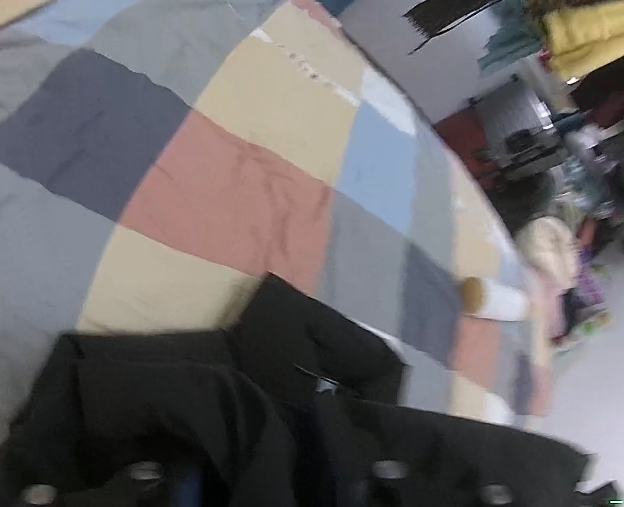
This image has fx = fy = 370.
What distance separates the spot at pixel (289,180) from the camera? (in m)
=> I'd estimate 0.467m.
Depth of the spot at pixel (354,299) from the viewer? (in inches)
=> The spot at pixel (354,299) sits about 18.8in away.
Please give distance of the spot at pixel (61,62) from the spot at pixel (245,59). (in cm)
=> 26.8cm
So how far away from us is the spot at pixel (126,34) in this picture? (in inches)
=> 13.9in from the camera.
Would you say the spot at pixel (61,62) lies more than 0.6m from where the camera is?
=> no
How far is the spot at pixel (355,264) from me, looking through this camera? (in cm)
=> I'd say 50.1cm.
